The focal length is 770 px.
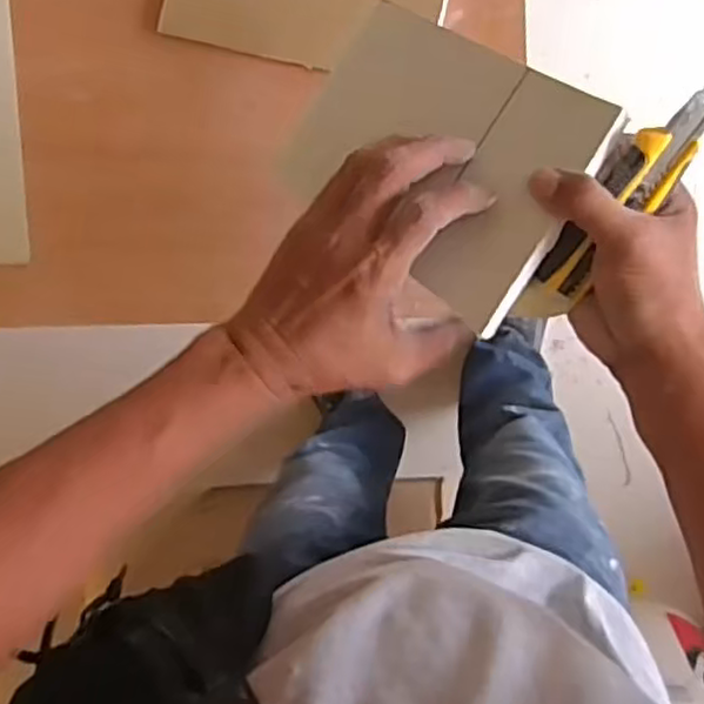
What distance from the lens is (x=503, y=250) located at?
1.367 feet

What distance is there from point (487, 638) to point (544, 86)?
292mm

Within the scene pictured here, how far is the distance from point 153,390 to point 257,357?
56 millimetres

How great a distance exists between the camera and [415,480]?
1.476 metres

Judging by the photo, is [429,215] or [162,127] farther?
[162,127]

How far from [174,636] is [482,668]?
0.493ft

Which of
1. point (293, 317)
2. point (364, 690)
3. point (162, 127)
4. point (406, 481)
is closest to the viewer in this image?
point (364, 690)

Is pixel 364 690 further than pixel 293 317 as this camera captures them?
No

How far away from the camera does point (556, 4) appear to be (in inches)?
50.71

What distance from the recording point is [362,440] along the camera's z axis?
3.884ft

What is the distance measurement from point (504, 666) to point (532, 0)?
3.953 ft

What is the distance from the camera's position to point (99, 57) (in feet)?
1.961

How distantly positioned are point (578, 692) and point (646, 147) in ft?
0.862

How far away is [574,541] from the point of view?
656 millimetres

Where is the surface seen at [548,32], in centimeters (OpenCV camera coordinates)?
(35.2, -57.6, 129.6)

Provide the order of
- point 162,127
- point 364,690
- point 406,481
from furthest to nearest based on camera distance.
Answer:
1. point 406,481
2. point 162,127
3. point 364,690

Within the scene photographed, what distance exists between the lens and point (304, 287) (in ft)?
1.335

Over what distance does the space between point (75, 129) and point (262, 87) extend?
6.08 inches

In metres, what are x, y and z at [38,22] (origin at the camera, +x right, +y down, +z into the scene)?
(-0.244, -0.260, 0.596)

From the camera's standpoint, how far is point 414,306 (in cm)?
42.6

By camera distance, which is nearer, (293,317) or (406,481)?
(293,317)

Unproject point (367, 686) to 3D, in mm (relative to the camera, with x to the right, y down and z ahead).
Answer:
(9, 148, 375)

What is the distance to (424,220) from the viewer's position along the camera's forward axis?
1.253 feet
